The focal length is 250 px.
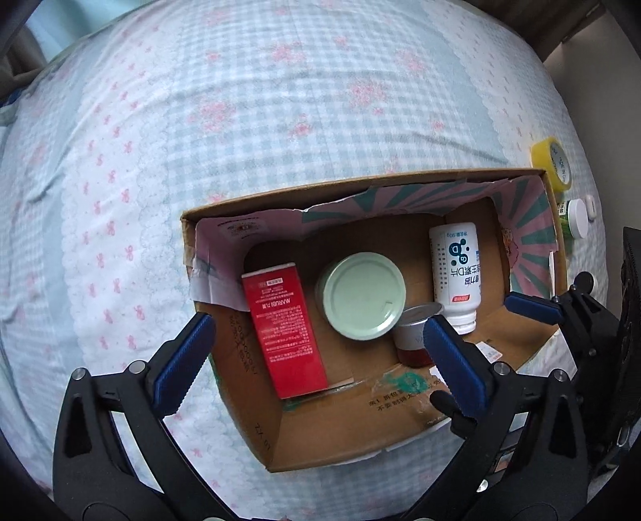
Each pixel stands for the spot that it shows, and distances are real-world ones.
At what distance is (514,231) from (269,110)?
0.306 meters

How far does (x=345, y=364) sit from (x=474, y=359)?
0.540 ft

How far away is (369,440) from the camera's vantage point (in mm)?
126

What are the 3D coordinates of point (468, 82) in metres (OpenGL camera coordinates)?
(0.226, 0.250, -0.267)

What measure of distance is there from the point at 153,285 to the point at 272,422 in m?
0.163

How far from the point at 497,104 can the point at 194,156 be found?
0.438m

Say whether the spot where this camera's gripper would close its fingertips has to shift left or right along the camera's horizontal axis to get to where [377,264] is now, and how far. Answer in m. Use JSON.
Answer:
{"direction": "right", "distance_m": 0.044}

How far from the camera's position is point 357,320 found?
180mm

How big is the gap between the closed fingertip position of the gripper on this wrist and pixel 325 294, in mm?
46

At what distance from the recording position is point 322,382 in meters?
0.172

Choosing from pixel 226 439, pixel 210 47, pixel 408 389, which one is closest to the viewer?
pixel 408 389

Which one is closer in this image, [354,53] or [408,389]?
[408,389]

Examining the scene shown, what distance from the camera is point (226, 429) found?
0.192 meters

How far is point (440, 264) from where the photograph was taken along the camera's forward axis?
210 millimetres

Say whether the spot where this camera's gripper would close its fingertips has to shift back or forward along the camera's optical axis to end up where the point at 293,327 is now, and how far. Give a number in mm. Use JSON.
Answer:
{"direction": "forward", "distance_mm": 42}

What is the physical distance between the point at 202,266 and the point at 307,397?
16.0 centimetres

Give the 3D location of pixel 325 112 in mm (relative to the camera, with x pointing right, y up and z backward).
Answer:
(4, 138, -231)

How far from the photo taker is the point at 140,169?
0.657ft

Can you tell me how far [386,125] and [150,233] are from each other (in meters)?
0.268

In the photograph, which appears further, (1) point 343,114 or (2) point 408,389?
(1) point 343,114

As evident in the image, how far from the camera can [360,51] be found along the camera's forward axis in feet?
0.799

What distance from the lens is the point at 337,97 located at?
0.769 ft

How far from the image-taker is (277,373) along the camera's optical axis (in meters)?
0.167

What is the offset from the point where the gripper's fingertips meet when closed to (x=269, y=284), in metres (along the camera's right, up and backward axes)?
(-0.037, 0.007, -0.042)

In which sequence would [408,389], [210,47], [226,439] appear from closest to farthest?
1. [408,389]
2. [226,439]
3. [210,47]

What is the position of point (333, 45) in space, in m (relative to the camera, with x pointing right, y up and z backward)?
(0.016, 0.257, -0.239)

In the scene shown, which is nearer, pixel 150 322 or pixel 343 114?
pixel 150 322
